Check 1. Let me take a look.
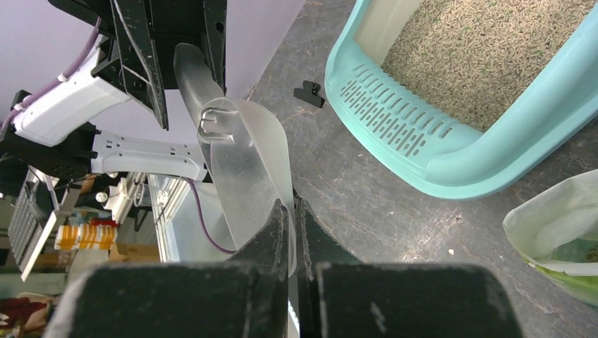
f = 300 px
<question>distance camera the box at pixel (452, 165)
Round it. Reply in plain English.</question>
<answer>About 29 centimetres from the camera.</answer>
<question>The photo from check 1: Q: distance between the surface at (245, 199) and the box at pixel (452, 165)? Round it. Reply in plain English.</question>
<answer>That's roughly 21 centimetres.</answer>
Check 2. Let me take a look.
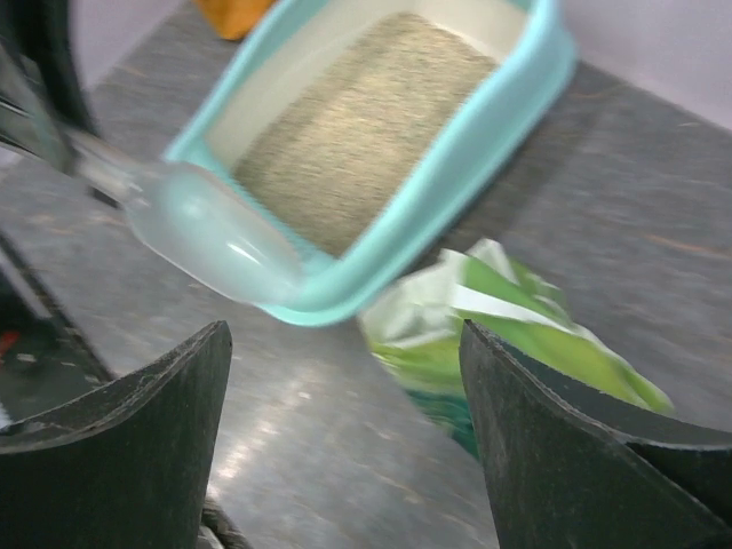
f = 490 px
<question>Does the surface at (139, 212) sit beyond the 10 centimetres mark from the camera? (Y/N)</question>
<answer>Y.</answer>
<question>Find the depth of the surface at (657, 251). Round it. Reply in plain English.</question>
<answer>It's about 55 centimetres away.</answer>
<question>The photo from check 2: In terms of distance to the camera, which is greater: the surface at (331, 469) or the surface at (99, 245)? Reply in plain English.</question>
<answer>It would be the surface at (99, 245).</answer>
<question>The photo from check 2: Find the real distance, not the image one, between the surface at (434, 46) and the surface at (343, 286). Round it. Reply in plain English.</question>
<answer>Around 41 centimetres.</answer>
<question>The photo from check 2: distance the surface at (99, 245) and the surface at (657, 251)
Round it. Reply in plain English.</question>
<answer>Looks like 71 centimetres.</answer>
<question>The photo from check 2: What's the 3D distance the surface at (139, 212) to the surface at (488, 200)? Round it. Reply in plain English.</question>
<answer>Approximately 42 centimetres.</answer>
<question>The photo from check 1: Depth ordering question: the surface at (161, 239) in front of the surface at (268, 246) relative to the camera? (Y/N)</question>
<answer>N.</answer>
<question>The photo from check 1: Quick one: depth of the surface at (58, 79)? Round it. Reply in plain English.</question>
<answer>About 39 centimetres from the camera.</answer>
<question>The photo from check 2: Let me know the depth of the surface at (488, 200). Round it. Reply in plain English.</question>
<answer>About 60 centimetres.</answer>
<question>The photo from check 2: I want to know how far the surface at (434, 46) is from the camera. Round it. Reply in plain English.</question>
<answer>That's 69 centimetres.</answer>
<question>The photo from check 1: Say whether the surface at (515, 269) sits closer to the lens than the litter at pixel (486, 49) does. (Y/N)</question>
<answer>Y.</answer>
